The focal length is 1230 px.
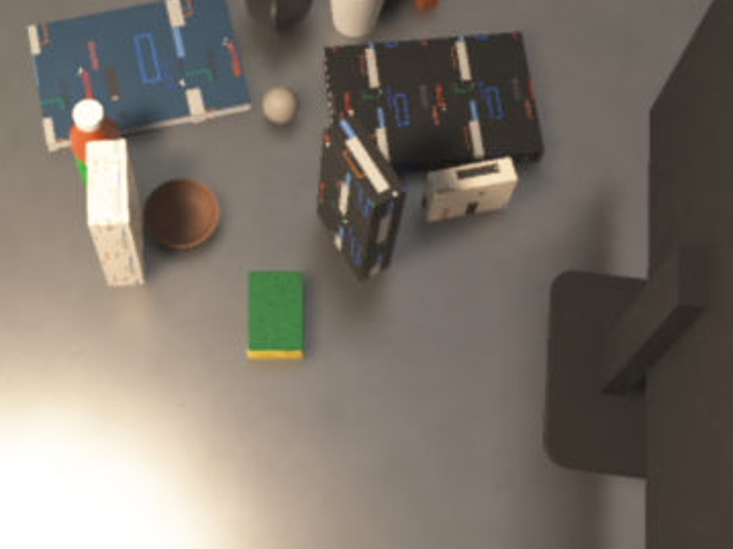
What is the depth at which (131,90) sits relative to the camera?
1.424m

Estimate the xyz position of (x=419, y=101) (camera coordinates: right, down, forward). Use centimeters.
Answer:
(6.1, -20.2, 143.5)

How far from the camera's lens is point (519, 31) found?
151.0 cm

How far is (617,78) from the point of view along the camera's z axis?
149.4 cm

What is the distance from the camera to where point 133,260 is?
4.227 feet

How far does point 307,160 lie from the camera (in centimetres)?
142.6

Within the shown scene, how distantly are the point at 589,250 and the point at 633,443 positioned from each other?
0.223 meters

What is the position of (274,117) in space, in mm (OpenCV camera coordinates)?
(-106, -182, 1414)

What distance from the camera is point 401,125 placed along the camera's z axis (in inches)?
55.95

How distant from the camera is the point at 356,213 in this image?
1.254 meters

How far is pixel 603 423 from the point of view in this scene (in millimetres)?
1325

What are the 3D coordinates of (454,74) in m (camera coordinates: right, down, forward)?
(0.101, -0.234, 1.451)

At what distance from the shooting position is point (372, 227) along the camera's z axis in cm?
123.9
